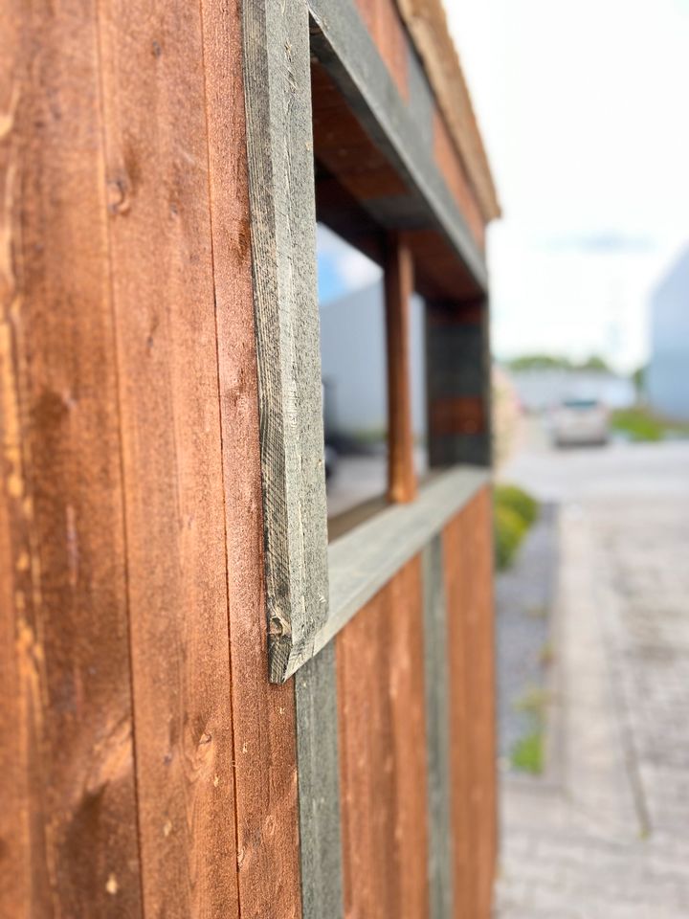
**Let me know whether the vertical wood plank at (398, 370) exceeds 0.3 ft in width. True or false?**
false

**Measure the vertical wood plank at (398, 370) for me, longest side. I need it in feet. Number only.**
2.1

**Which has the lower depth value, the vertical wood plank at (398, 370) or the horizontal wooden beam at (390, 543)?**
horizontal wooden beam

